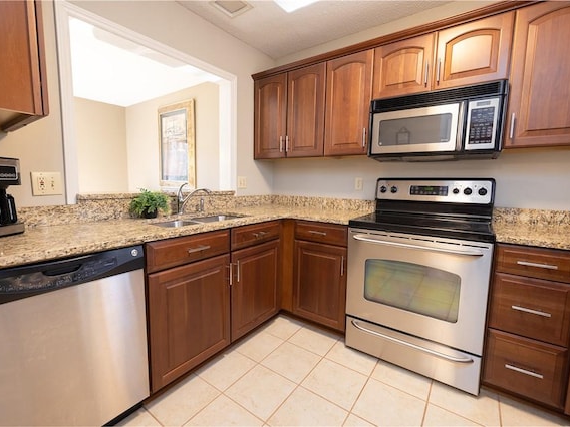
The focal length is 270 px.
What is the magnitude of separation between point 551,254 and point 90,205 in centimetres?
239

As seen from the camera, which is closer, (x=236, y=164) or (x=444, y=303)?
(x=444, y=303)

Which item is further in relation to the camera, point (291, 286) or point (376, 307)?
point (291, 286)

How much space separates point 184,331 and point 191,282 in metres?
0.26

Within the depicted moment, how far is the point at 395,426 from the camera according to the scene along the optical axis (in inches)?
51.6

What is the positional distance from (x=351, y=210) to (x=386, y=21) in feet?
4.92

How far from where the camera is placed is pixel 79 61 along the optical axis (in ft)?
9.35

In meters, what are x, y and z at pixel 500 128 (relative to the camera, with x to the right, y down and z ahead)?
(1.20, -0.48, 1.57)

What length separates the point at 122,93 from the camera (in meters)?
3.87

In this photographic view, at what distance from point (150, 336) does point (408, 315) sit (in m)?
1.44

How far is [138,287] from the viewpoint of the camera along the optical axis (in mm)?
1234

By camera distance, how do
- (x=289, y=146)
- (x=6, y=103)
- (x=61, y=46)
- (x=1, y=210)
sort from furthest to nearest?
1. (x=289, y=146)
2. (x=61, y=46)
3. (x=1, y=210)
4. (x=6, y=103)

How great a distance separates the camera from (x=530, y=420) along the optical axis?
1.36 meters

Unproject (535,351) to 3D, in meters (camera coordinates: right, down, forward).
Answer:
(1.22, 0.68, 1.38)

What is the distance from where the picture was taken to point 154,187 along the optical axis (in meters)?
4.17

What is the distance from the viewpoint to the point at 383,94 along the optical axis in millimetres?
1929

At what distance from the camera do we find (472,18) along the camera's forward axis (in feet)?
5.28

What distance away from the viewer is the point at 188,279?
145 cm

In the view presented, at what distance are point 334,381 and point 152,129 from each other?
4.10m

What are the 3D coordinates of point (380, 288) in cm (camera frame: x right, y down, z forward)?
(61, 48, 176)

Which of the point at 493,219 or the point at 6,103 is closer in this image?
the point at 6,103

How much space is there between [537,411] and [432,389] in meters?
0.47

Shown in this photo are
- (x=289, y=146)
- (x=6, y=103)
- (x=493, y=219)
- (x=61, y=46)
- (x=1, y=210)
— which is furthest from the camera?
(x=289, y=146)
